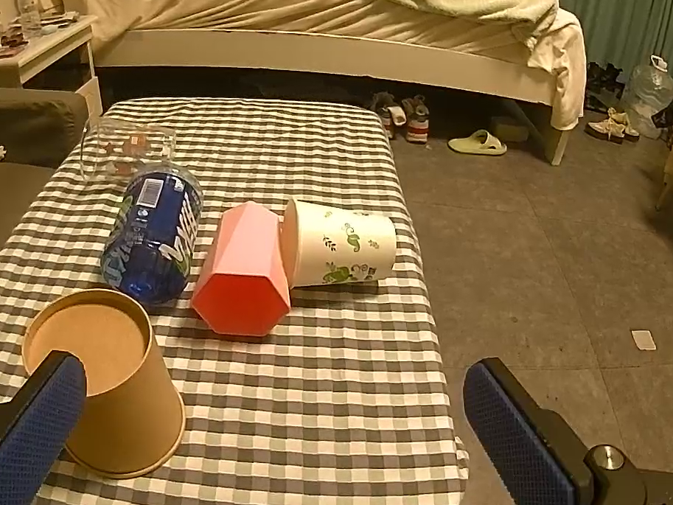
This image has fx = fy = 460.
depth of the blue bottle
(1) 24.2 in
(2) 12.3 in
(2)

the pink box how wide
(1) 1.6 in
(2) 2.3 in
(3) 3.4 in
(2)

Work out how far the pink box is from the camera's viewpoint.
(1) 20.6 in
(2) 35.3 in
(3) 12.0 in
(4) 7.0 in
(3)

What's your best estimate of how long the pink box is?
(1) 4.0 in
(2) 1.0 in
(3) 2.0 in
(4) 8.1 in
(1)

